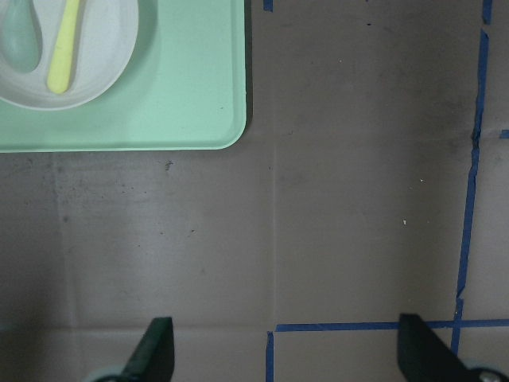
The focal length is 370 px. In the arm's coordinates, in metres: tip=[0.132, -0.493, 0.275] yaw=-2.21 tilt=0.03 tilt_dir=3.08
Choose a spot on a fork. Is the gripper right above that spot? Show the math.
Fork: at (64, 48)
Spot straight below the gripper: (264, 211)
Gap right in the image ≈ -0.208 m
Gap up in the image ≈ 0.183 m
Image right, in the arm's axes = (cos(yaw), sin(yaw)) = (cos(-2.21), sin(-2.21)) = (-0.597, -0.803)
Image up, in the arm's axes = (-sin(yaw), cos(yaw)) = (0.803, -0.597)
Move = gap right × image right + gap up × image up = -0.208 × (-0.597, -0.803) + 0.183 × (0.803, -0.597) = (0.271, 0.058) m
Goal = tip + move = (0.132, -0.493) + (0.271, 0.058) = (0.403, -0.435) m
Length of the move = √(0.271² + 0.058²) = 0.277 m
Lined up (within 0.02 m)? 0.277 ≥ 0.02, so no
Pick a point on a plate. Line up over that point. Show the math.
Plate: at (96, 64)
Spot straight below the gripper: (264, 211)
Gap right in the image ≈ -0.179 m
Gap up in the image ≈ 0.167 m
Image right, in the arm's axes = (cos(yaw), sin(yaw)) = (cos(-2.21), sin(-2.21)) = (-0.597, -0.803)
Image up, in the arm's axes = (-sin(yaw), cos(yaw)) = (0.803, -0.597)
Move = gap right × image right + gap up × image up = -0.179 × (-0.597, -0.803) + 0.167 × (0.803, -0.597) = (0.241, 0.044) m
Goal = tip + move = (0.132, -0.493) + (0.241, 0.044) = (0.373, -0.449) m
Length of the move = √(0.241² + 0.044²) = 0.245 m
Lined up to begin with (within 0.02 m)? 0.245 ≥ 0.02, so no
